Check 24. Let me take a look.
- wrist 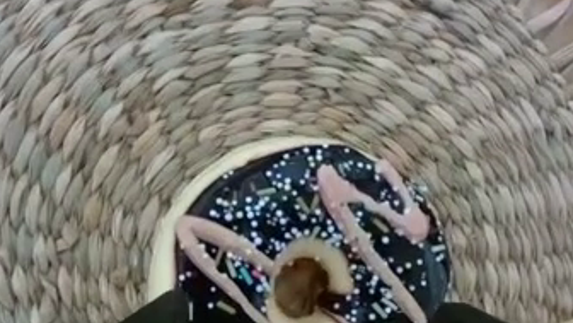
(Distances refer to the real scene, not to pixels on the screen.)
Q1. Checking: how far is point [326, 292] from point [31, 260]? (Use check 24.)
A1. Approximately 8.4 centimetres.

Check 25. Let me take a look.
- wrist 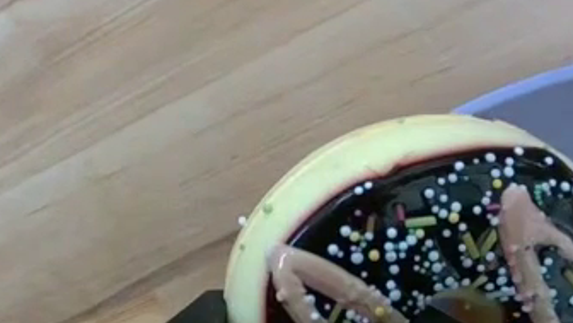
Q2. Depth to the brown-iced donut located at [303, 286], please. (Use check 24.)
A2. The camera is 15.2 centimetres from the brown-iced donut located at [303, 286].

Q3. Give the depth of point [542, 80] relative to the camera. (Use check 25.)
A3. Around 11.7 centimetres.

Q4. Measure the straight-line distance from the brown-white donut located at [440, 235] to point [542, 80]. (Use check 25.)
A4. It's about 5.0 centimetres.

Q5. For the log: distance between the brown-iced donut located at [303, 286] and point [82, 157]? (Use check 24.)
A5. I get 7.3 centimetres.

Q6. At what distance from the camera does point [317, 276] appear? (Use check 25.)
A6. The camera is 8.5 centimetres from point [317, 276].

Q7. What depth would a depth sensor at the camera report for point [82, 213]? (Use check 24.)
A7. Roughly 15.7 centimetres from the viewpoint.

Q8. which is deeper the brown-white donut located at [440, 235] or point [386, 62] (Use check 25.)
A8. That would be point [386, 62].

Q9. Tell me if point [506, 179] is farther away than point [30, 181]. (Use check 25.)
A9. no

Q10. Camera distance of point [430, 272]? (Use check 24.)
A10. It's about 14.6 centimetres away.

